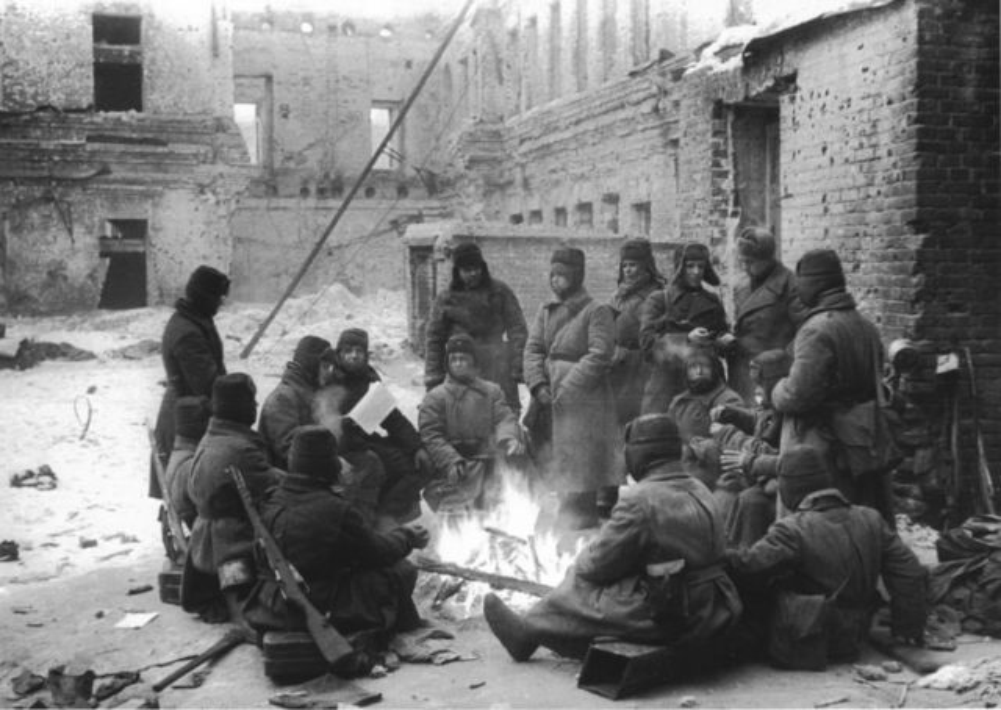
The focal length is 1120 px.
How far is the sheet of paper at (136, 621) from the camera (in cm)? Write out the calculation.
Opposite edges: (114, 625), (158, 614)
Physical span ≈ 29.2 cm
Span in the image = √((158 − 114)² + (625 − 614)²) = 45 px
Distance = focal length × physical span ÷ span in the image = 1120 × 29.2 ÷ 45 = 726.8 cm
